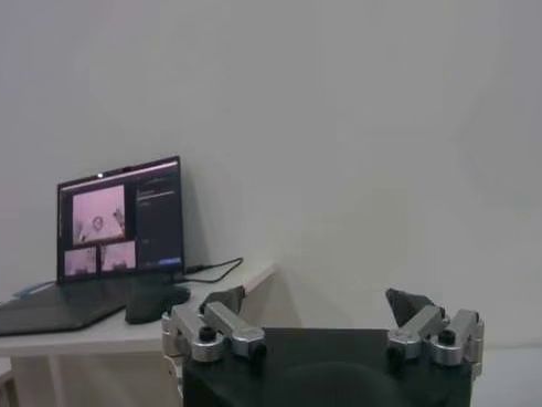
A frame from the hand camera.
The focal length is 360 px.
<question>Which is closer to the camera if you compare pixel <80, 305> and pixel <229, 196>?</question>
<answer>Pixel <80, 305>.</answer>
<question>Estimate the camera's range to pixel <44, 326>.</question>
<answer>562 mm.</answer>
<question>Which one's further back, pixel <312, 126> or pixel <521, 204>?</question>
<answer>Pixel <312, 126>.</answer>
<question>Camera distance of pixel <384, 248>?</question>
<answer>679 mm.</answer>
